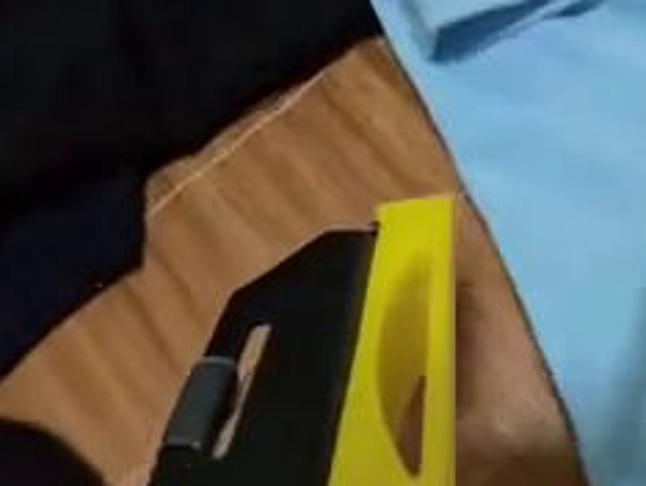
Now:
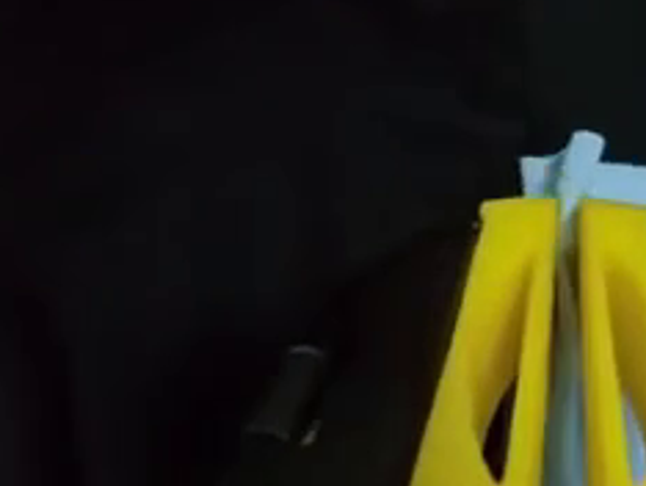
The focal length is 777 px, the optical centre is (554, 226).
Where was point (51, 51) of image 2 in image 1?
out of view
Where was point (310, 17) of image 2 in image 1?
out of view
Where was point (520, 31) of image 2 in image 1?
out of view
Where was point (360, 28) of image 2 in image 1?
out of view
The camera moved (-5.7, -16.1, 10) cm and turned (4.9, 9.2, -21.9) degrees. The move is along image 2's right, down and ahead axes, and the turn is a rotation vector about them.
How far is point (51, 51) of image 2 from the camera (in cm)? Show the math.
Same point in image 1: out of view, so can't triangulate
Depth by eye ≈ 14.0 cm
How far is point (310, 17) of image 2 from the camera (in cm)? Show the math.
Same point in image 1: out of view, so can't triangulate
Depth by eye ≈ 18.5 cm
